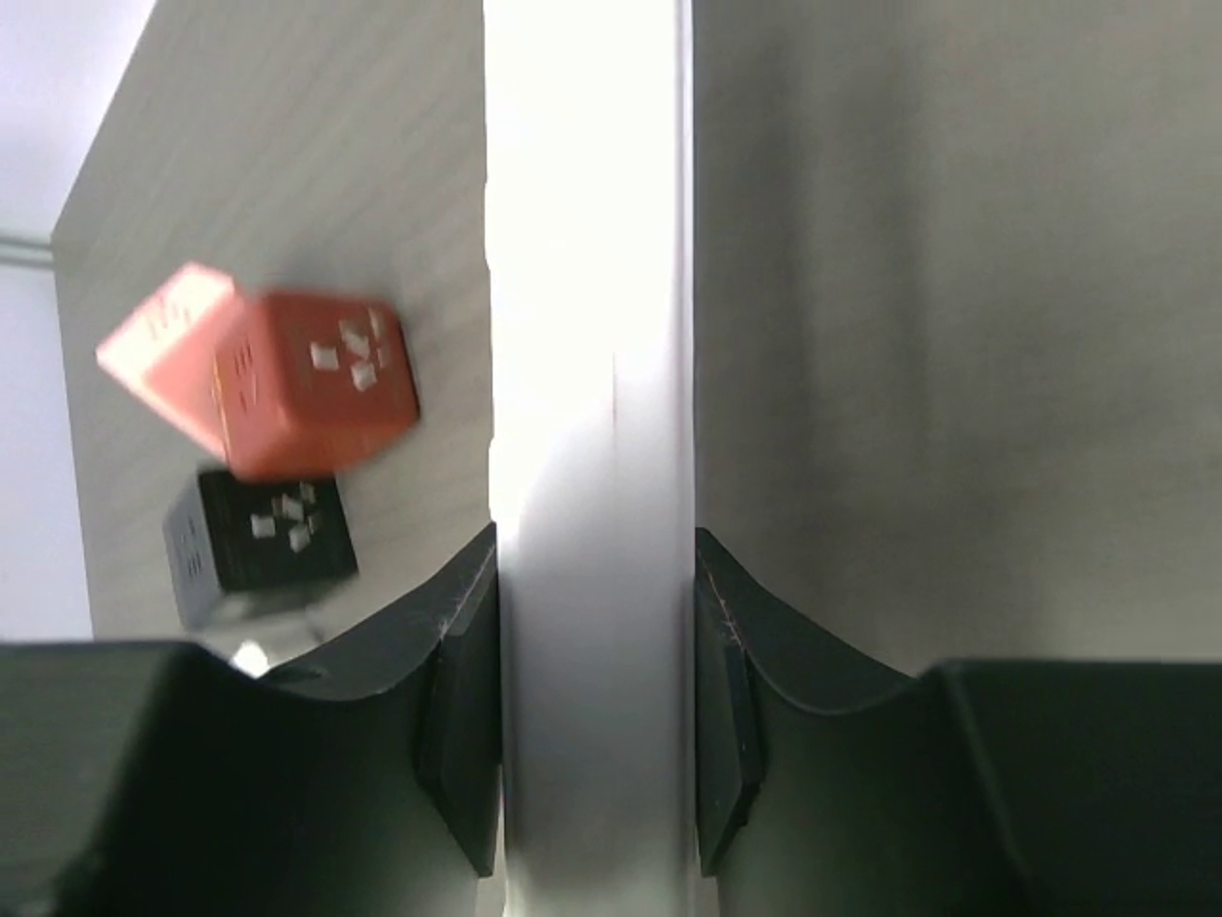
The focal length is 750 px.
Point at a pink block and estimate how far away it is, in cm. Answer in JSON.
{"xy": [159, 352], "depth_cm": 29.5}
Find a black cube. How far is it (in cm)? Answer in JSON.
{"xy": [256, 549], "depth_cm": 31.0}
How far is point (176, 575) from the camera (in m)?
0.33
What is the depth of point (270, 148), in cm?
38.2
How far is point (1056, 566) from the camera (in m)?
0.14
